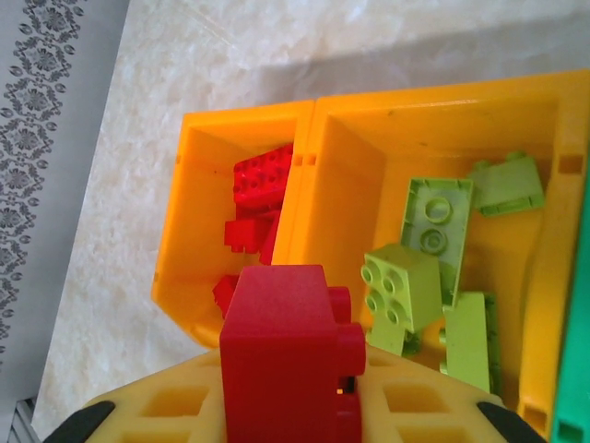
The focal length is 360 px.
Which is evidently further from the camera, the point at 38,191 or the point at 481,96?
the point at 38,191

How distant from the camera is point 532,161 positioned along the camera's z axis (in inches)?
6.73

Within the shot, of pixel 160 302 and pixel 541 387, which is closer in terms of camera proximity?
pixel 541 387

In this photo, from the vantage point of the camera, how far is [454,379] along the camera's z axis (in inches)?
2.77

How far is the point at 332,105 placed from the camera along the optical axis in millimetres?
190

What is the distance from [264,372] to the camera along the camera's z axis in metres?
0.060

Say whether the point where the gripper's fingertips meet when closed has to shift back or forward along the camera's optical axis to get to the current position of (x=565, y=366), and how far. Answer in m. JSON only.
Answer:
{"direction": "forward", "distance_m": 0.026}

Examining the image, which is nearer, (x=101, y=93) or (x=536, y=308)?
(x=536, y=308)

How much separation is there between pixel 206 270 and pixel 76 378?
1.153ft

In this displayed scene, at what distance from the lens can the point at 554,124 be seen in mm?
148

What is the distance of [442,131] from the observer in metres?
0.185

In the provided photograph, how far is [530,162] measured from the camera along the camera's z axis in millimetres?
171

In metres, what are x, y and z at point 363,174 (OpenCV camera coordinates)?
(0.042, -0.031, 0.225)

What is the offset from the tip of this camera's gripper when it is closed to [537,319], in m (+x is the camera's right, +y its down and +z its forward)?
(0.086, -0.002, 0.035)

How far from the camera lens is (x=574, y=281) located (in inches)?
4.90

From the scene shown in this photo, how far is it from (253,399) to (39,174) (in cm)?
63.2

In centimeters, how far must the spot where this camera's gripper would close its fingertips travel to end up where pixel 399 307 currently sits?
9.0

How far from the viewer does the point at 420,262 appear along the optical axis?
16.7 cm

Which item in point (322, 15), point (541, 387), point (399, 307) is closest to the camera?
point (541, 387)

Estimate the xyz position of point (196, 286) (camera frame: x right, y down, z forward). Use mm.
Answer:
(-76, 47, 279)

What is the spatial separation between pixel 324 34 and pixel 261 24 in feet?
0.272

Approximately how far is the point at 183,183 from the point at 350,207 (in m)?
0.125

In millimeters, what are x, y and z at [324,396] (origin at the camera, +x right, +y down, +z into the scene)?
(5, 30, 63)

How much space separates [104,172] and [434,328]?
0.482 m

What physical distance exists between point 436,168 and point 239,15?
0.274 m

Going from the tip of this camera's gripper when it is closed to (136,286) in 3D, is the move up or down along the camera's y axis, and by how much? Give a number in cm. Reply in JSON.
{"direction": "down", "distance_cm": 3.6}

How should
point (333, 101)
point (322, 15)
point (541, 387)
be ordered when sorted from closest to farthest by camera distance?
point (541, 387), point (333, 101), point (322, 15)
